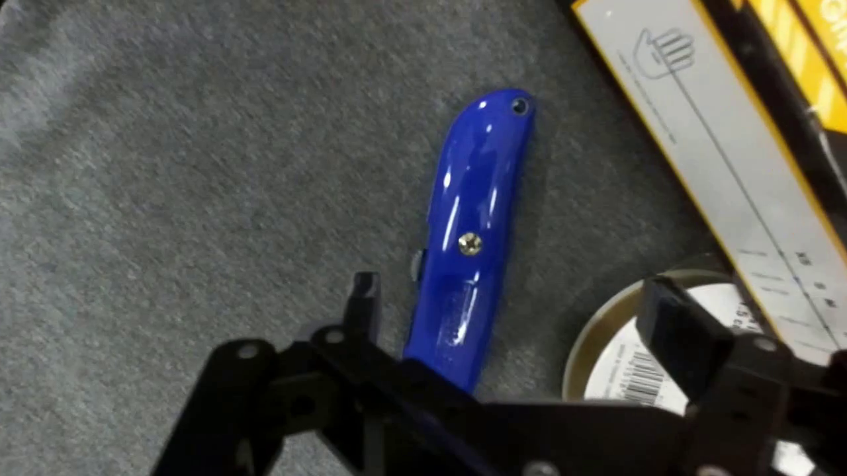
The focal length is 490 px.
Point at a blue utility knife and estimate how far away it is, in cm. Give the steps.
Position in the image: (469, 198)
Opposite edges: (428, 229), (509, 244)
Size in pixels = sqrt((509 - 428)^2 + (244 - 229)^2) = 82 px
True size: about 3.1 cm
Distance = focal length * true size / size in pixels = 490 * 3.1 / 82 = 18.5 cm
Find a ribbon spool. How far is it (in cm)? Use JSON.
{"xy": [613, 326], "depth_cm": 18.6}
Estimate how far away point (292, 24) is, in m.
0.175
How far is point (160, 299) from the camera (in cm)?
19.3
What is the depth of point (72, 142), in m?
0.181
